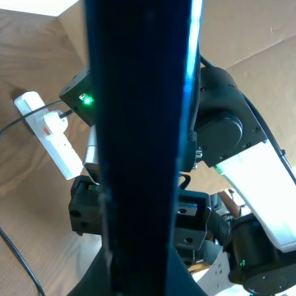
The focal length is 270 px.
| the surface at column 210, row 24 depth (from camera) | 78 cm |
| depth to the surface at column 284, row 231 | 31 cm |
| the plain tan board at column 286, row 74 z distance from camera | 79 cm |
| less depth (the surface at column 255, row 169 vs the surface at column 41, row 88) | The surface at column 255, row 169 |
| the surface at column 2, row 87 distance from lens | 52 cm |
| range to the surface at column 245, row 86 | 83 cm |
